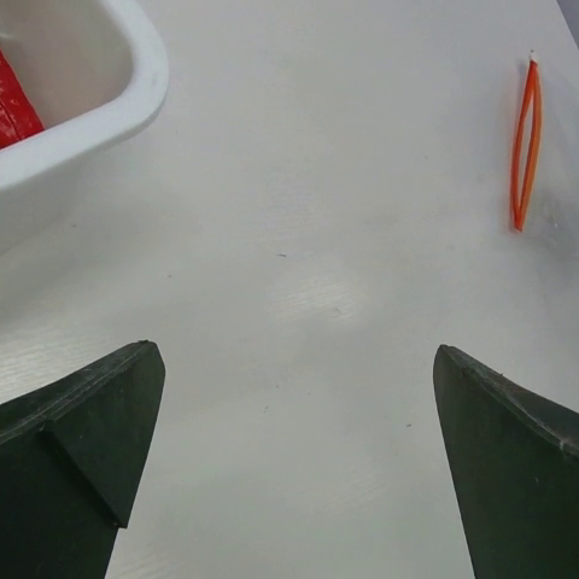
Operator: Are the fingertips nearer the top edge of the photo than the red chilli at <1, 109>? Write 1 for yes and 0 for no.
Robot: 0
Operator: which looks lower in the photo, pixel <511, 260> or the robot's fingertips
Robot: the robot's fingertips
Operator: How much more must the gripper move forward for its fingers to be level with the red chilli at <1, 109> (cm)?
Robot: ~18.4 cm
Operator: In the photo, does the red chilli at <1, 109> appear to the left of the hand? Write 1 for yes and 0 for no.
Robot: 1
